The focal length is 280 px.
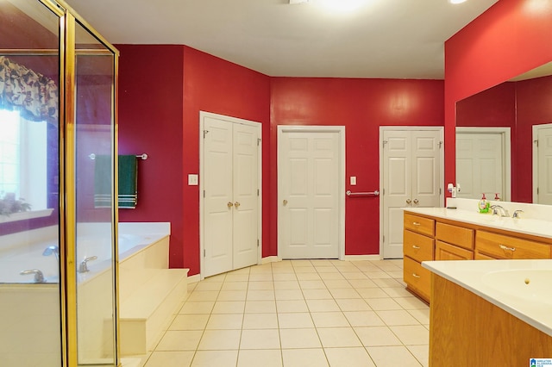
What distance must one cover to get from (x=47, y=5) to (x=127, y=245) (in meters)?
2.05

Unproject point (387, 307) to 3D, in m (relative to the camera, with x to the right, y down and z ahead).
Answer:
(1.01, 1.12, 2.52)

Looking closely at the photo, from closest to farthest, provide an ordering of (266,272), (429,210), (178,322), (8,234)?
1. (8,234)
2. (178,322)
3. (429,210)
4. (266,272)

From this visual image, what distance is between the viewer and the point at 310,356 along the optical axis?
71.7 inches

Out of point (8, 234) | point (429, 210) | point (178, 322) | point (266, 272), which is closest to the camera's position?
point (8, 234)

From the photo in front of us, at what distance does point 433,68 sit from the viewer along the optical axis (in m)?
3.74

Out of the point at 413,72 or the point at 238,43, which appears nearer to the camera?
the point at 238,43

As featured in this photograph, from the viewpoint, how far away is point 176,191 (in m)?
3.07

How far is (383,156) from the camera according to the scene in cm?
408

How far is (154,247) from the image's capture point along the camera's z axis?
2.74 metres

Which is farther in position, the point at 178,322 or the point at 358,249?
the point at 358,249

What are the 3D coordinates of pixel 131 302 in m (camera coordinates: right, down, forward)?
(-1.06, 0.88, 2.06)

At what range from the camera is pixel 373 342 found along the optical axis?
1.98m

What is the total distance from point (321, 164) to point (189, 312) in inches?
102

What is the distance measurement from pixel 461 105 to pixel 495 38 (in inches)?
23.9

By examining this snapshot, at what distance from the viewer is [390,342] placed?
198cm

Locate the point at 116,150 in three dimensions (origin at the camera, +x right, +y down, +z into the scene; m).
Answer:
(-0.94, -0.20, 1.66)

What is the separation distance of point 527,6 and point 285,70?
2480 millimetres

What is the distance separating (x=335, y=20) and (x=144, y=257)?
2.81 m

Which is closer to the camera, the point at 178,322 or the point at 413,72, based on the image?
the point at 178,322

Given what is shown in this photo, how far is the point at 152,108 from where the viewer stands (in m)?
3.07

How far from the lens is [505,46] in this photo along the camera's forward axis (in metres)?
2.27

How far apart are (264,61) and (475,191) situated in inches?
108
